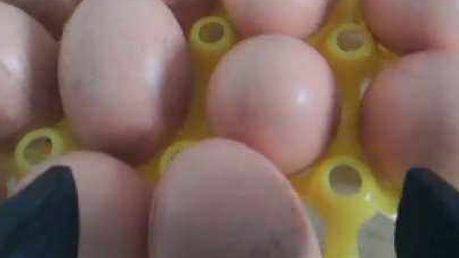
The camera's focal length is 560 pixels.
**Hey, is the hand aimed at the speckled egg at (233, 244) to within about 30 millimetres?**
Yes.

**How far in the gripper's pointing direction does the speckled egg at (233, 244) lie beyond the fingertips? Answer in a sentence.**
Counting only the direction the gripper points, the speckled egg at (233, 244) is ahead of the jaw tips by 0.6 centimetres.

